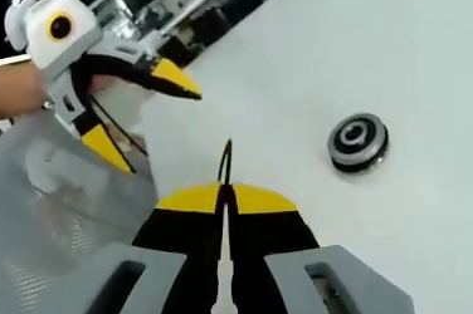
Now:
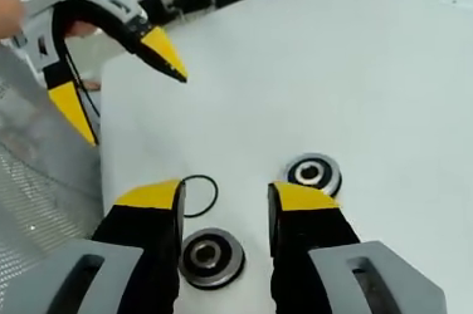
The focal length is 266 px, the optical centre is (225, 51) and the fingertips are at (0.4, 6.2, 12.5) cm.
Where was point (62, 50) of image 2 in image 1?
[87, 102]
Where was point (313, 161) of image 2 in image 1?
[357, 121]
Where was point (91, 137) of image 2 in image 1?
[128, 169]
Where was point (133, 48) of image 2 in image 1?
[149, 83]
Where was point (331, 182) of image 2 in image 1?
[376, 139]
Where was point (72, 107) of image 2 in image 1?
[106, 147]
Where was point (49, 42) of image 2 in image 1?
[73, 97]
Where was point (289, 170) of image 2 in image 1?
[335, 136]
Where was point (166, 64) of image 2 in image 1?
[179, 88]
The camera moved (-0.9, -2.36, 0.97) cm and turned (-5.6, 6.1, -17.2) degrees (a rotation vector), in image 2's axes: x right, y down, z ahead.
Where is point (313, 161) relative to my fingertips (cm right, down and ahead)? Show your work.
Match in image 1: (357, 121)
Lens distortion: significant, but it mostly cancels in the depth
With the camera's turn undone = (357, 121) rotated by (5.6, -6.1, 17.2) degrees = (300, 121)
Shift in y = 121 - 161 = -40 px
Pixels from centre = 121 - 51 = 70 px
Depth = (focal length × move down - pixels from centre × move ahead) / shift = (266 × (-2.36) - 70 × 0.97) / (-40) = (-627.76 - 67.9) / (-40) = -695.66 / (-40) = 17.4 cm
Right of the camera ≈ 6.4 cm
Down from the camera ≈ 8.0 cm
Offset = (right, down, depth) - fingertips = (6.4, 8.0, 17.4) - (0.4, 6.2, 12.5) = (6.0, 1.8, 4.9) cm
Between the fingers? no
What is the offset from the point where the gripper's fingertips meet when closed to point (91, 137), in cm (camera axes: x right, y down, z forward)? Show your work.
Match in image 1: (128, 169)
Lens distortion: too large to triangulate
Estimated depth ≈ 15.1 cm
Right of the camera ≈ -8.8 cm
Down from the camera ≈ 5.6 cm
Offset = (right, down, depth) - fingertips = (-8.8, 5.6, 15.1) - (0.4, 6.2, 12.5) = (-9.2, -0.6, 2.6) cm
Between the fingers? no
